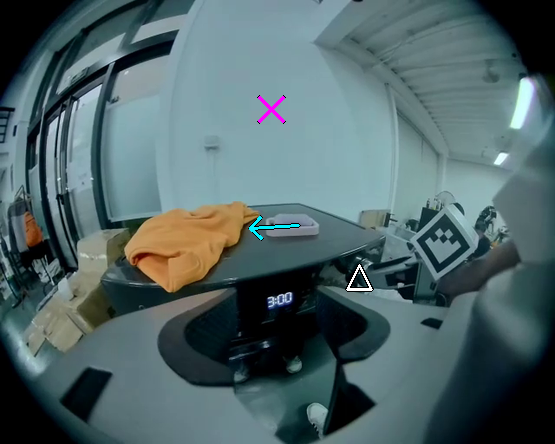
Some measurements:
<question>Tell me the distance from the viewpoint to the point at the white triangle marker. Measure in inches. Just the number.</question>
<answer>8.3</answer>
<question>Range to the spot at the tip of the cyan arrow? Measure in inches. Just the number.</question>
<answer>13.2</answer>
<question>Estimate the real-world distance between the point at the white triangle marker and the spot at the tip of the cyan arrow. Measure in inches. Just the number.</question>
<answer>10.7</answer>
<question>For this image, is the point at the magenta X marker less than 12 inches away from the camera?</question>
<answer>Nope</answer>
